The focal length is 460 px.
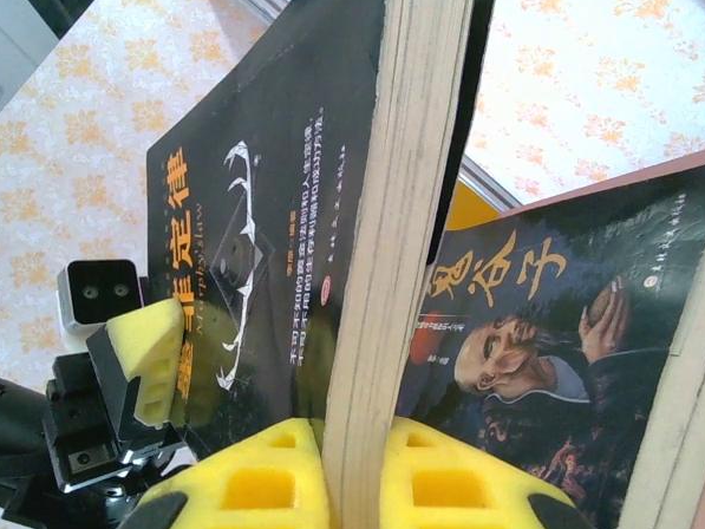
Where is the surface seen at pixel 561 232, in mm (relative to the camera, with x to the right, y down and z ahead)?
(105, -16, 230)

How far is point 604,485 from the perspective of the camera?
0.142 meters

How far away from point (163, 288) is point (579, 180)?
25.06 inches

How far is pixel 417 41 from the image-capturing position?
0.072m

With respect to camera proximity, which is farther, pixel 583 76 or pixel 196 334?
pixel 583 76

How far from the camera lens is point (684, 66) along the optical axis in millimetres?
430

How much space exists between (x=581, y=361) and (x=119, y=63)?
756 mm

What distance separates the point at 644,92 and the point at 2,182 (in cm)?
82.4

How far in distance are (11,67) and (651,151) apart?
9.588ft

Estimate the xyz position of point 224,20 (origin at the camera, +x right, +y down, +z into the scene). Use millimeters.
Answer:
(-202, -386, 729)

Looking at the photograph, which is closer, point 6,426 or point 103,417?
point 103,417

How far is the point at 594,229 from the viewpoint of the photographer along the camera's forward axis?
0.689ft

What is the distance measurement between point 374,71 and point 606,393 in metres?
0.141

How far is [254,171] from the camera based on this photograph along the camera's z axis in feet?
0.454

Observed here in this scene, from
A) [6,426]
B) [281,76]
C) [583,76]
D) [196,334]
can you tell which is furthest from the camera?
[583,76]

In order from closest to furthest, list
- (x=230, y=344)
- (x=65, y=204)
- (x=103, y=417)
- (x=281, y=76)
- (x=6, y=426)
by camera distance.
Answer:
(x=281, y=76)
(x=230, y=344)
(x=103, y=417)
(x=6, y=426)
(x=65, y=204)

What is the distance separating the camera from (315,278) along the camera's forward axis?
94mm

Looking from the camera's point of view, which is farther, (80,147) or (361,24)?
(80,147)

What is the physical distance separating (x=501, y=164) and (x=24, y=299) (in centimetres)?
76.6

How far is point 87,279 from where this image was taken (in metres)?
0.283

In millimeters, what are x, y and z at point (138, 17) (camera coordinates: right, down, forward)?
(-323, -374, 696)

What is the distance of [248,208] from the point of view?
14.1cm

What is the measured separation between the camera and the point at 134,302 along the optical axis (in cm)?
29.6
